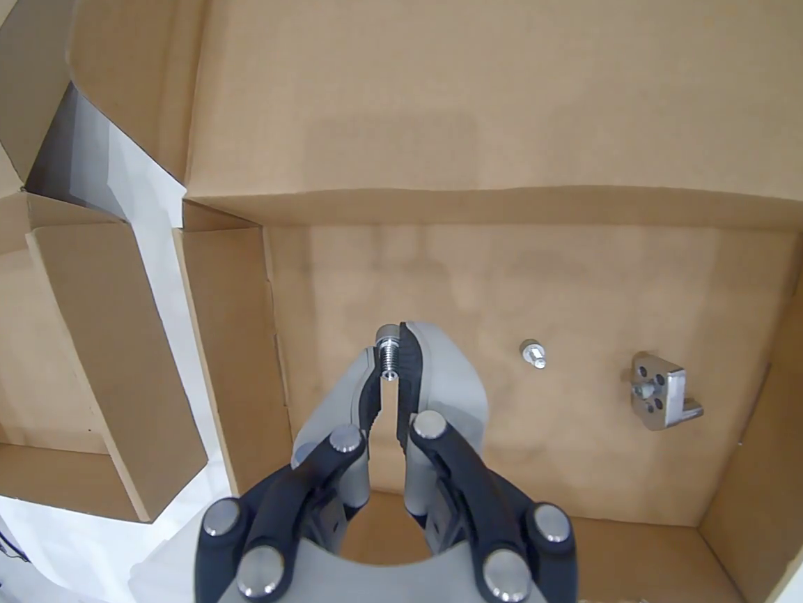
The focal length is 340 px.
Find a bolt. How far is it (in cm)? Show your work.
Pixel: (388, 334)
Edges: (386, 380), (387, 324)
Size in the image = √((387 − 386)² + (380 − 324)²) = 56 px
Real size ≈ 2.1 cm
Depth = focal length × real size ÷ size in the image = 340 × 2.1 ÷ 56 = 12.8 cm
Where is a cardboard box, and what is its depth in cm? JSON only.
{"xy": [590, 176], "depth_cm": 11.4}
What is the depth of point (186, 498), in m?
0.32
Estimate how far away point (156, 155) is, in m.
0.13
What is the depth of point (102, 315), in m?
0.20
